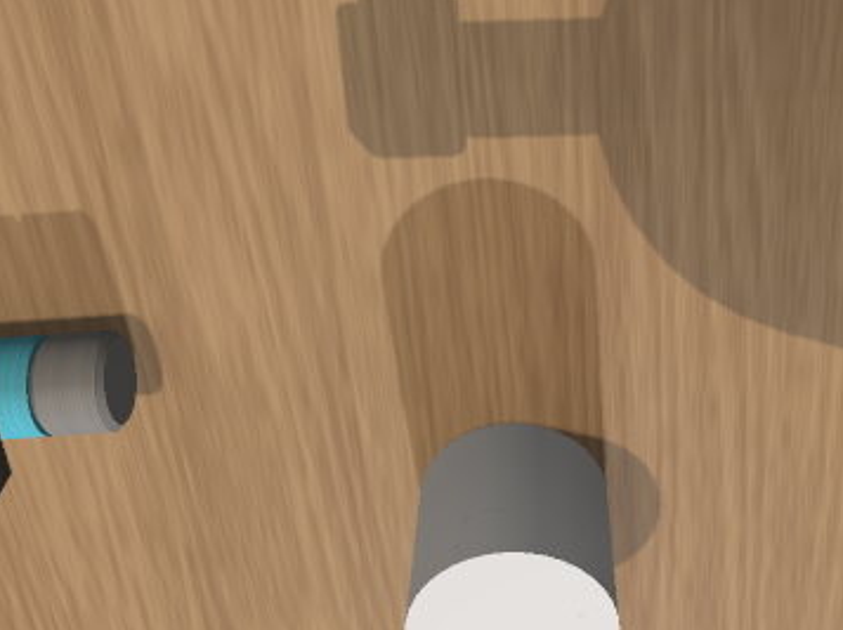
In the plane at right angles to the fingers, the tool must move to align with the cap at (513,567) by 6 millimeters left and 72 millimeters down.
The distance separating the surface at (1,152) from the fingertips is 114 millimeters.
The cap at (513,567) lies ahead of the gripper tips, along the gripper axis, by 52 millimeters.
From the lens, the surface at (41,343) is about 174 millimeters away.
